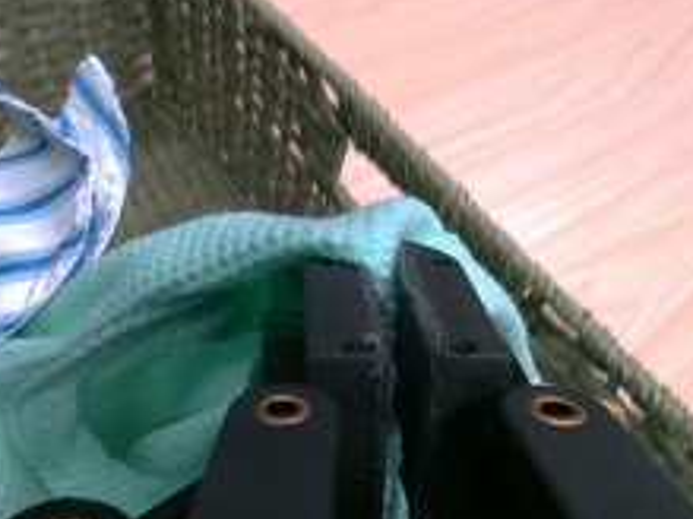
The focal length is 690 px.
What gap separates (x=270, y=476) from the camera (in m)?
0.060

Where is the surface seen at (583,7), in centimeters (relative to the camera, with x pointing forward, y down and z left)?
(50.1, -18.2, -17.1)

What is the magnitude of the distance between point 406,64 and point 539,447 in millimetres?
388

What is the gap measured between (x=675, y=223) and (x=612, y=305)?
0.257 feet

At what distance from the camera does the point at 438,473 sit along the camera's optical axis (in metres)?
0.080

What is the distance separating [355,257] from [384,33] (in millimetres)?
376

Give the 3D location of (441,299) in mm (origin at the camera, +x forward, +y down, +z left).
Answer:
(89, 5, -12)

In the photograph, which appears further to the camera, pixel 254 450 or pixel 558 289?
pixel 558 289

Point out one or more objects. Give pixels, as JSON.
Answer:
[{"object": "blue-and-white striped cloth", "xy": [1, 289]}, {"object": "teal cloth", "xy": [166, 352]}]

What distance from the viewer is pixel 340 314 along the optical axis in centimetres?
8.7

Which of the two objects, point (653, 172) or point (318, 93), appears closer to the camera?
point (318, 93)

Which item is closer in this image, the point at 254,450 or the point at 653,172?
the point at 254,450

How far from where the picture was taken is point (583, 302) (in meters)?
0.339

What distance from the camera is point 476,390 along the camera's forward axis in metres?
0.077

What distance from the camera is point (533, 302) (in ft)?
0.628

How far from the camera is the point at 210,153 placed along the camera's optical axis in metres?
0.342

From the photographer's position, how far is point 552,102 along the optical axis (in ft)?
1.409

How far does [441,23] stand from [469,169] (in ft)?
0.443
